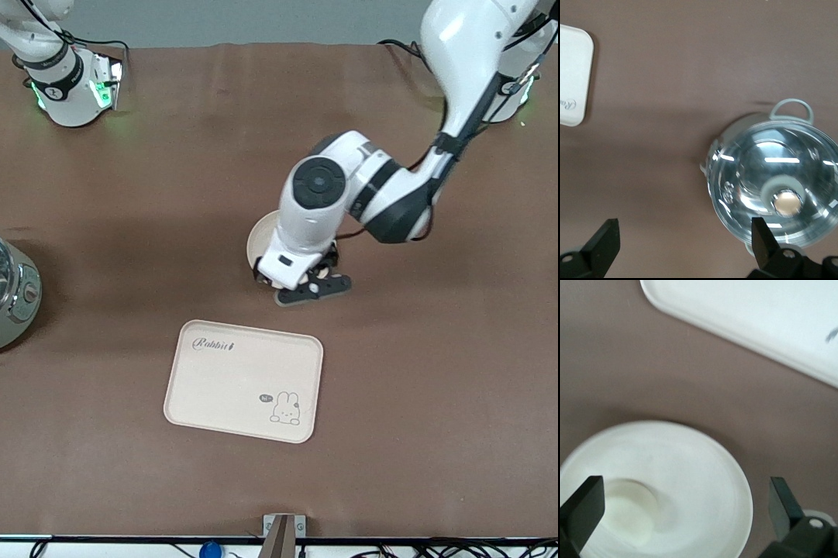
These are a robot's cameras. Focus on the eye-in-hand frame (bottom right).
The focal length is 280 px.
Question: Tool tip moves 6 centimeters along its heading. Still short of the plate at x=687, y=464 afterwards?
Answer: yes

